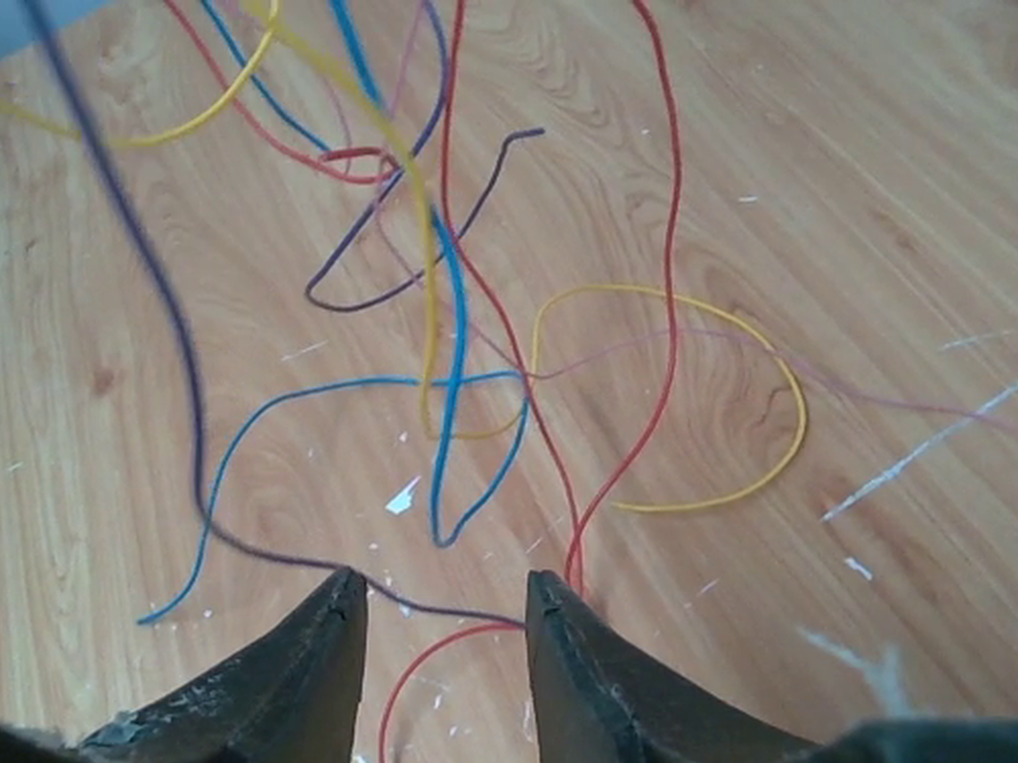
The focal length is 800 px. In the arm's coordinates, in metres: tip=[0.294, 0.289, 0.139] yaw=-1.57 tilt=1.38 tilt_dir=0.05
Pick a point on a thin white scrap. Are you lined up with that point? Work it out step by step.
Thin white scrap: pixel (892, 473)
Going straight down, the gripper lands at: (524, 727)
Offset right in the picture ≈ 0.127 m
Offset up in the picture ≈ 0.076 m
Picture right, in the arm's axes = (cos(yaw), sin(yaw)) = (cos(-1.57), sin(-1.57)) = (0.001, -1.000)
Picture up, in the arm's axes = (-sin(yaw), cos(yaw)) = (1.000, 0.001)
Move = offset right × picture right + offset up × picture up = 0.127 × (0.001, -1.000) + 0.076 × (1.000, 0.001) = (0.076, -0.127) m
Target = tip + move = (0.294, 0.289) + (0.076, -0.127) = (0.370, 0.162) m
Distance to move = √(0.076² + (-0.127)²) = 0.148 m
Lined up (within 0.02 m)? 0.148 ≥ 0.02, so no
